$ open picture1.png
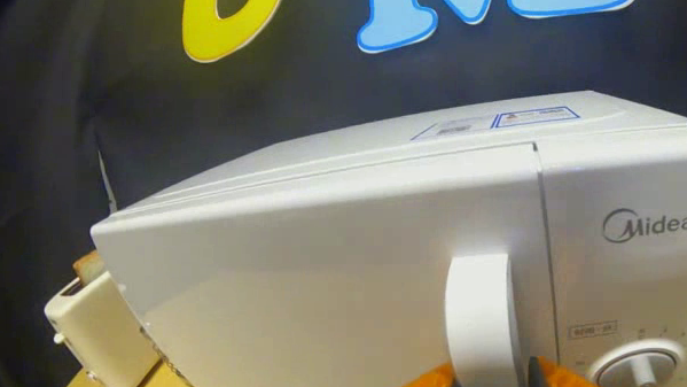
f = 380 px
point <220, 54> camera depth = 615 millimeters
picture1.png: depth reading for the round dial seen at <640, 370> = 92 millimeters
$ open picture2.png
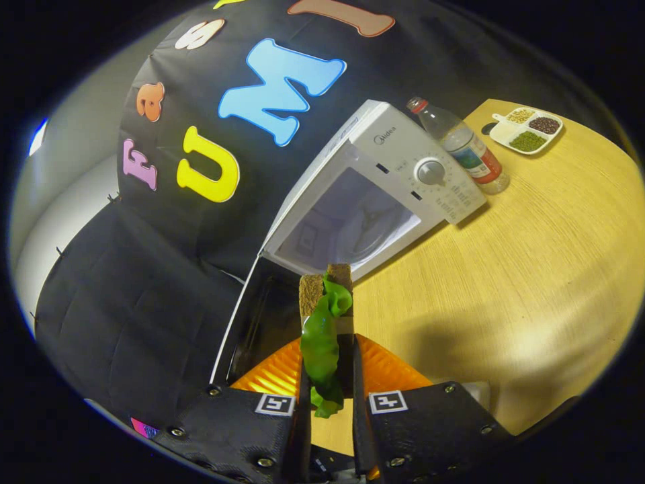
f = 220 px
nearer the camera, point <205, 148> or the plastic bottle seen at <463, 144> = the plastic bottle seen at <463, 144>
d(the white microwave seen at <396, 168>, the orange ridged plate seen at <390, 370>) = 261 millimeters
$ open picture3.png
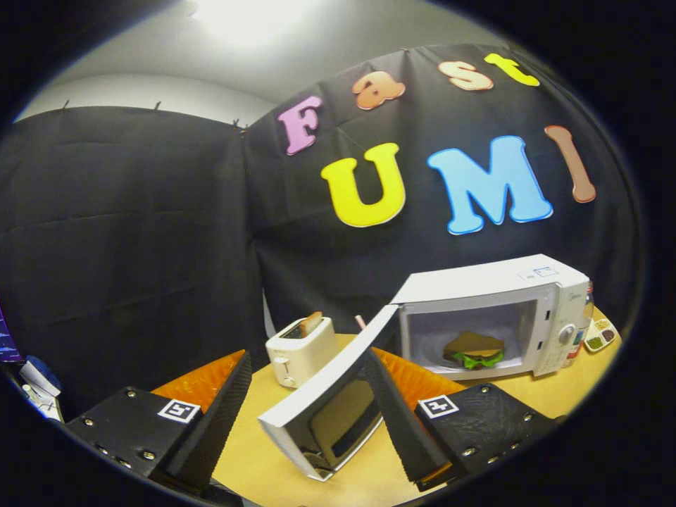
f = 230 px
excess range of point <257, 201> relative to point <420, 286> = 560 millimeters
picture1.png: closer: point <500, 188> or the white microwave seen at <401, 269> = point <500, 188>
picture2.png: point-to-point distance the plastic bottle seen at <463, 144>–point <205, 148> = 783 millimeters
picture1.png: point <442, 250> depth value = 116 millimeters
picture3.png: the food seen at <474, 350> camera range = 423 millimeters
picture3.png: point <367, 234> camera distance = 808 millimeters
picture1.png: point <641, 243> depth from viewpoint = 86 millimeters
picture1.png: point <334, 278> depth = 140 millimeters
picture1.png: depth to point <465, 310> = 100 millimeters
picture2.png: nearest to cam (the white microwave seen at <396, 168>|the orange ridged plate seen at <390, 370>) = the orange ridged plate
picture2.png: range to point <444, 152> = 234 millimeters
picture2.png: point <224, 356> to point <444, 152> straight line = 454 millimeters
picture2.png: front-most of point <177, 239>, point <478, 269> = point <478, 269>
